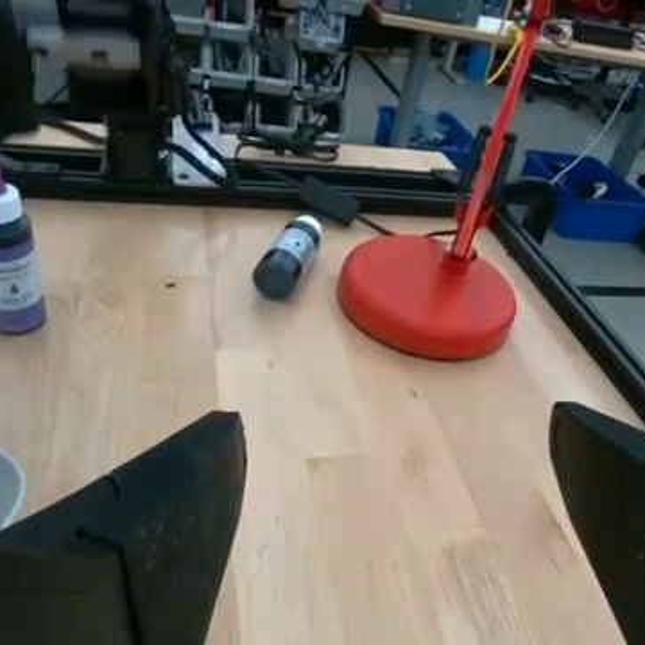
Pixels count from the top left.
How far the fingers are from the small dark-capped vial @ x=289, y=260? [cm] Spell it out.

thirty-five centimetres

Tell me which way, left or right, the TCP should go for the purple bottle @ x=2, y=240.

left

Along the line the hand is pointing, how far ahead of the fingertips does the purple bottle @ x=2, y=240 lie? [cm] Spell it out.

twenty-four centimetres

